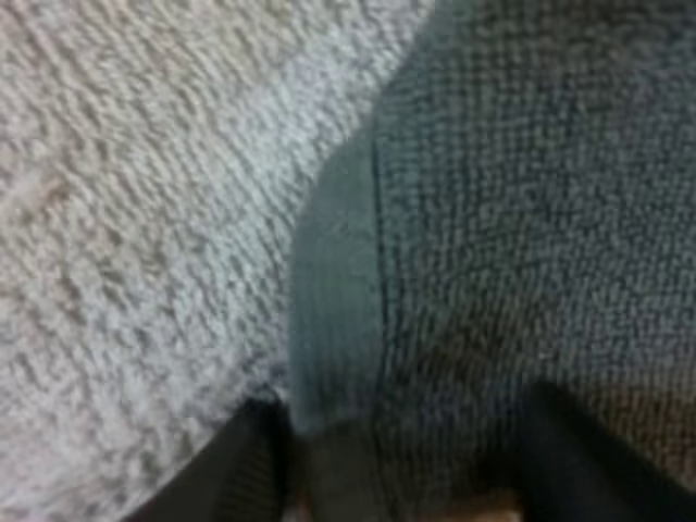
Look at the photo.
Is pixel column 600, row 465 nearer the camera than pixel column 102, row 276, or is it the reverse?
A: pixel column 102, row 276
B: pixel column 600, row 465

B

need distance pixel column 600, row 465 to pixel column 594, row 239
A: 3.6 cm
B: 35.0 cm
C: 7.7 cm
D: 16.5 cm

A

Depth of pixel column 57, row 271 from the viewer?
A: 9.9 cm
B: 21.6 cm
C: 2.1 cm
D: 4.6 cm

A

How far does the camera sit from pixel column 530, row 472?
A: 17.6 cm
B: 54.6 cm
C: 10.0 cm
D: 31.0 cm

C

